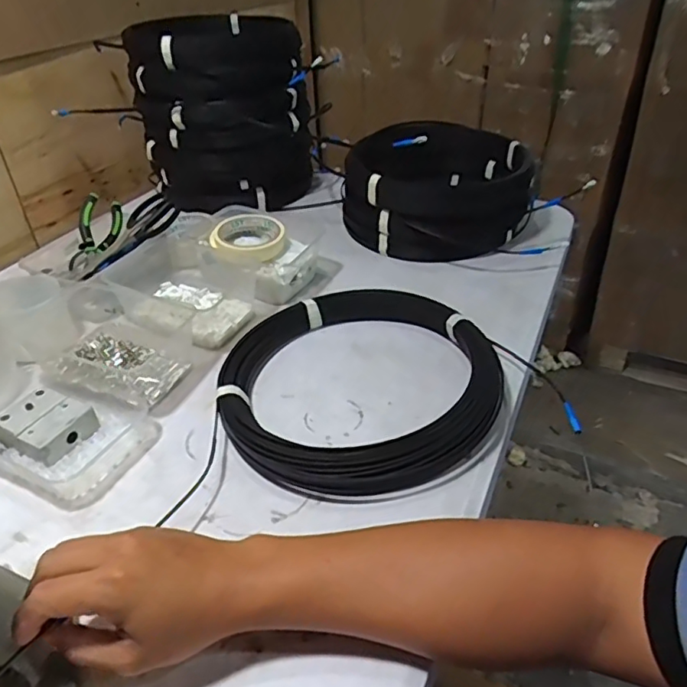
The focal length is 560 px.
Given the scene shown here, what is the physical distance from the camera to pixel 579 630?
1.131ft

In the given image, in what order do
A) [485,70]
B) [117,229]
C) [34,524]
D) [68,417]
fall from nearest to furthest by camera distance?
[34,524] < [68,417] < [117,229] < [485,70]

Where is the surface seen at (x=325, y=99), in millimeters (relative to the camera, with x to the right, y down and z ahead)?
(-52, -710, 1635)

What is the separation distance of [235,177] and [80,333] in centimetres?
36.4

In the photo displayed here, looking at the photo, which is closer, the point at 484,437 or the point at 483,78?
the point at 484,437

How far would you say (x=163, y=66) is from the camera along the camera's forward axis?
81.6cm

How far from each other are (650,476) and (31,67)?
1.539 meters

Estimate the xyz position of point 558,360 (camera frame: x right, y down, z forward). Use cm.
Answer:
(65.2, 5.2, 171.0)

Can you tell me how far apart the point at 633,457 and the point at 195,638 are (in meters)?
1.331

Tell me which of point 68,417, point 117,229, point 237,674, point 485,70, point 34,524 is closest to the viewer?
point 237,674

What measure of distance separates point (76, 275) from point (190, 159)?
10.48 inches

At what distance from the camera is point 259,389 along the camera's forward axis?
62.3 cm

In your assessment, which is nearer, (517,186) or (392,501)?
(392,501)

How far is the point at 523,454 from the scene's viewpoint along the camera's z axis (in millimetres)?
1447

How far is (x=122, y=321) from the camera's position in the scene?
71.2 cm

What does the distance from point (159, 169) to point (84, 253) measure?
0.262m

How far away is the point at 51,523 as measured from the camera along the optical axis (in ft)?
1.585

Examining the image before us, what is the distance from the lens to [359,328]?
27.13 inches

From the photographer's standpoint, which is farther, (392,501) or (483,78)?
(483,78)

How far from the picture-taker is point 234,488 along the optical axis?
1.664ft

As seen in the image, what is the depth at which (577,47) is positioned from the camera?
1309mm

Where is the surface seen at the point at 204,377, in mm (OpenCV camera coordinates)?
(-157, 38, 635)

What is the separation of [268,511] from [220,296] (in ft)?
1.110
